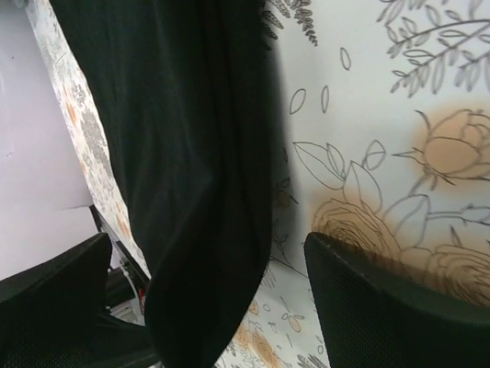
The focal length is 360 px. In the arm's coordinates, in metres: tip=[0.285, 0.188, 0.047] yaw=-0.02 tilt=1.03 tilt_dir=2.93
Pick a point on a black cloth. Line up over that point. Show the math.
Black cloth: pixel (175, 17)
Going straight down, the gripper lands at: (207, 240)
Offset right in the picture ≈ -0.035 m
Offset up in the picture ≈ 0.076 m
Picture right, in the arm's axes = (cos(yaw), sin(yaw)) = (cos(-0.02), sin(-0.02)) = (1.000, -0.020)
Picture up, in the arm's axes = (-sin(yaw), cos(yaw)) = (0.020, 1.000)
Move = offset right · picture right + offset up · picture up = -0.035 · (1.000, -0.020) + 0.076 · (0.020, 1.000) = (-0.033, 0.077) m
New position = tip + move = (0.285, 0.188) + (-0.033, 0.077) = (0.252, 0.265) m
Length of the move = √((-0.033)² + 0.077²) = 0.084 m
Already lined up (within 0.02 m)? 0.084 ≥ 0.02, so no
